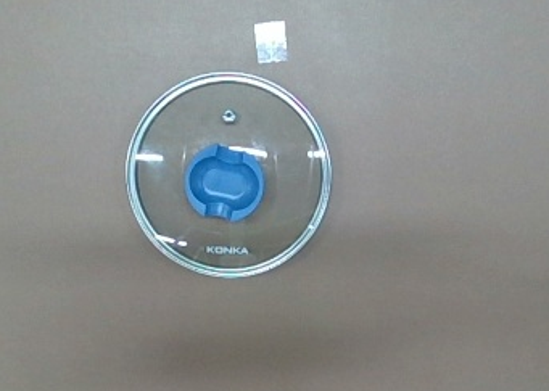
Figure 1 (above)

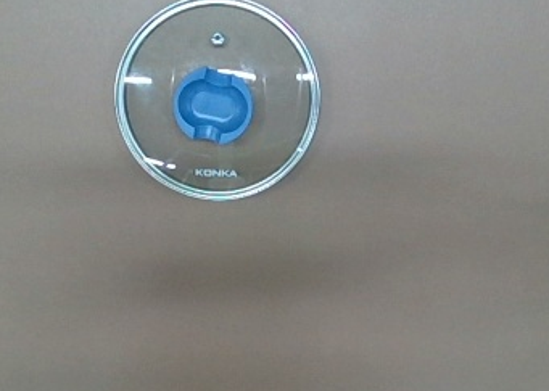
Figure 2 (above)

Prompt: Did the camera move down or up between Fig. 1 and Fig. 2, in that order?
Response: Down

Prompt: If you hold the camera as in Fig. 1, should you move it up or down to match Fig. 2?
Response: Down

